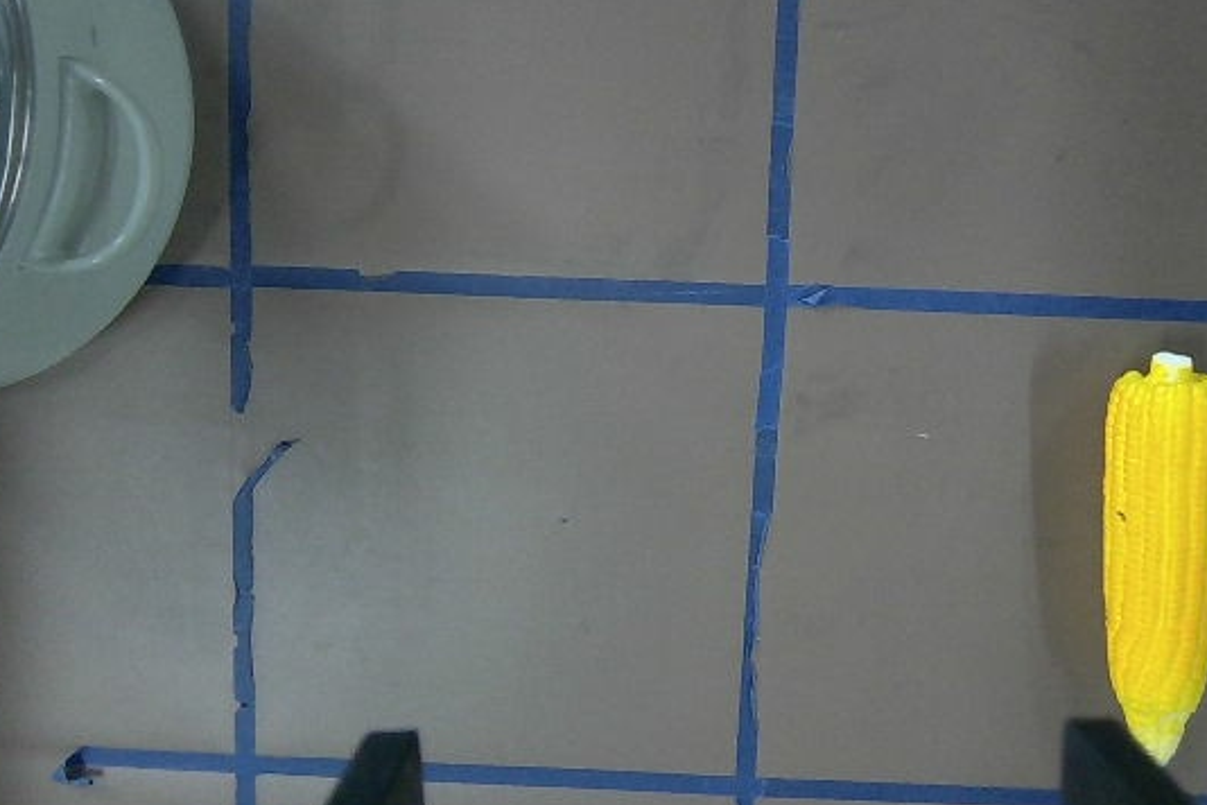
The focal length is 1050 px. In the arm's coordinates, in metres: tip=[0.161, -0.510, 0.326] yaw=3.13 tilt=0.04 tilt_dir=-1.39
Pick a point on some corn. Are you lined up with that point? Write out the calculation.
Corn: at (1167, 419)
Going straight down, the gripper lands at: (695, 448)
Error right in the image: about 0.196 m
Error up in the image: about 0.014 m
Image right, in the arm's axes = (cos(yaw), sin(yaw)) = (cos(3.13), sin(3.13)) = (-1.000, 0.012)
Image up, in the arm's axes = (-sin(yaw), cos(yaw)) = (-0.012, -1.000)
Move = error right * image right + error up * image up = 0.196 * (-1.000, 0.012) + 0.014 * (-0.012, -1.000) = (-0.196, -0.012) m
New position = tip + move = (0.161, -0.510) + (-0.196, -0.012) = (-0.035, -0.522) m
Length of the move = sqrt((-0.196)^2 + (-0.012)^2) = 0.196 m
Lined up (within 0.02 m)? 0.196 >= 0.02, so no
